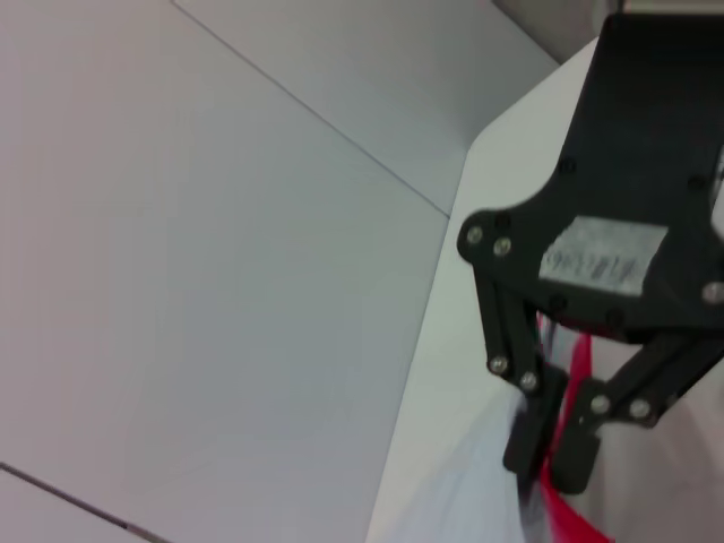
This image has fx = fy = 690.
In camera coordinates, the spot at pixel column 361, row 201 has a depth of 0.616 meters.
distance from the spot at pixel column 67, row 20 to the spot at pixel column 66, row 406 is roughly 0.284 meters
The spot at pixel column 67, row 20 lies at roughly 0.518 meters from the camera.
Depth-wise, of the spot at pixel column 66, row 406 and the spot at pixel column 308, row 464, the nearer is the spot at pixel column 66, row 406.
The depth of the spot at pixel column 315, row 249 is 0.576 meters.
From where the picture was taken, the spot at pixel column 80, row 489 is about 0.439 meters away.
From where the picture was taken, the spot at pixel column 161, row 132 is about 0.533 meters away.
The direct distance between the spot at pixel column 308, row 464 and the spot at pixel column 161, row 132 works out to 0.277 meters.
